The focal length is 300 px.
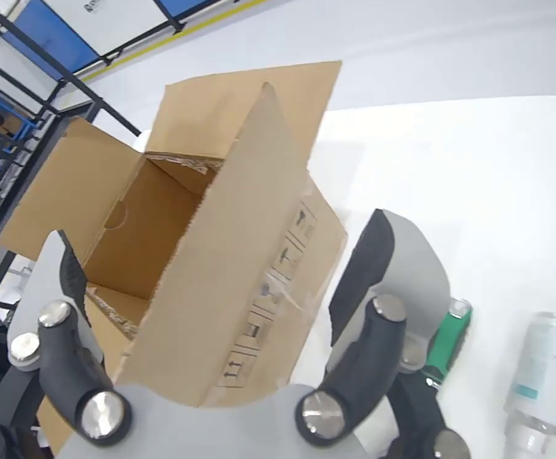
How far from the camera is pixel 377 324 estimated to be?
76mm

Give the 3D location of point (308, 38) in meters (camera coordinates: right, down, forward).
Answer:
(0.195, -1.121, 1.672)

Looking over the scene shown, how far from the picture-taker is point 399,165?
0.421m

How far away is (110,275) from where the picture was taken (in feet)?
1.494

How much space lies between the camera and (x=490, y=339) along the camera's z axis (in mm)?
315

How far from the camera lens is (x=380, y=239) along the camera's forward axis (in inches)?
3.71

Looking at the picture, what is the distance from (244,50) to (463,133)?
76.67 inches

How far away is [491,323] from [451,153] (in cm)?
20.2

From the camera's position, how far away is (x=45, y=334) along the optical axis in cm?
6.5

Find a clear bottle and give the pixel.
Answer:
(545,385)

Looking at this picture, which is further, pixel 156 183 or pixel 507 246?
pixel 156 183

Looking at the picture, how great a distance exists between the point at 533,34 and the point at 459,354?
1.399m

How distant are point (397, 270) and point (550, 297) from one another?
32.0cm

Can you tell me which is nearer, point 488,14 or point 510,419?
point 510,419

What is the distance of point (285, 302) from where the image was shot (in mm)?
319

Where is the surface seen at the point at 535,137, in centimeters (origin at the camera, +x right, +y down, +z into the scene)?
(30.1, -10.6, 35.9)

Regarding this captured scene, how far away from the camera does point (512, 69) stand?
1087 mm

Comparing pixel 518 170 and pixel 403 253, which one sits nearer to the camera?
pixel 403 253
